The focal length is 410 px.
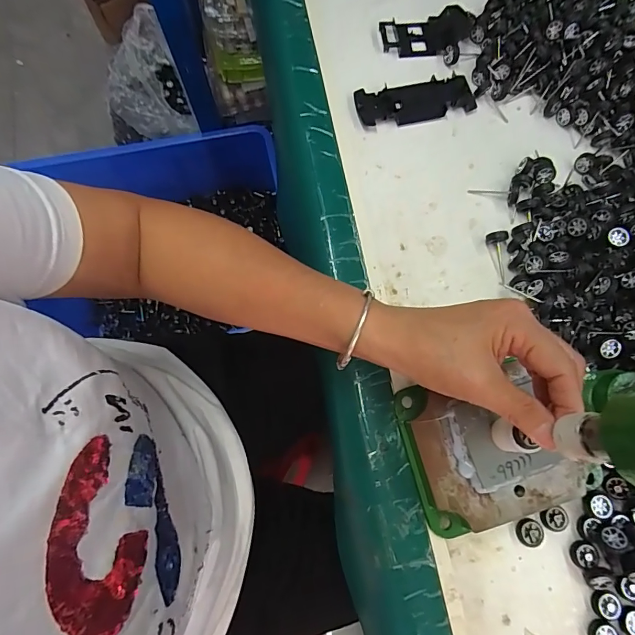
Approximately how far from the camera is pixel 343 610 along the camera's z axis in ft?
1.62

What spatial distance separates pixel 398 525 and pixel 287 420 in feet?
0.95

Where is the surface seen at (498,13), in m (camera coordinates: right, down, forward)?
(0.203, -0.338, 0.445)

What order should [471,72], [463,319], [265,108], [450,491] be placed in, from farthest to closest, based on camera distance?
[265,108], [471,72], [450,491], [463,319]

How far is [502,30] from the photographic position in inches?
17.28

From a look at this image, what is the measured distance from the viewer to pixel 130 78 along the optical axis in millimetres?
1098

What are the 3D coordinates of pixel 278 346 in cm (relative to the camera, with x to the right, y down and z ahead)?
(-5.1, 3.9, 57.3)

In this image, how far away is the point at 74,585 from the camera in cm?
20.2

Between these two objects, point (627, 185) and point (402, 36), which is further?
point (402, 36)

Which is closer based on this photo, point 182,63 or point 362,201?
point 362,201

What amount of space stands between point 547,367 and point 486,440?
96mm

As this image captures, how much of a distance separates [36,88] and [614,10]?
173.7 centimetres

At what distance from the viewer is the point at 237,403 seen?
596mm

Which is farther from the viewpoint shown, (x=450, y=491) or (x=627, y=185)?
(x=627, y=185)

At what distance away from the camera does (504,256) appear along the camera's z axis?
1.263 ft

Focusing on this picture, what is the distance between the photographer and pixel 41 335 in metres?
0.23

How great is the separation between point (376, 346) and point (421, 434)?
0.10 meters

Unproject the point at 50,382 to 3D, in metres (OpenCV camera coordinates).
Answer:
(-0.138, 0.034, 0.226)

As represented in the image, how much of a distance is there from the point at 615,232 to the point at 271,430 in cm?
47.3

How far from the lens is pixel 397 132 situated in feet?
1.39

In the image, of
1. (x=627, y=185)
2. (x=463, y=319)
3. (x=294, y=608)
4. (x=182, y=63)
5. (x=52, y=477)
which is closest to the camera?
(x=52, y=477)

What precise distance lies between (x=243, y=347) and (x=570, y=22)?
53.7 centimetres

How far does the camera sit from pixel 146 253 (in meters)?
0.29
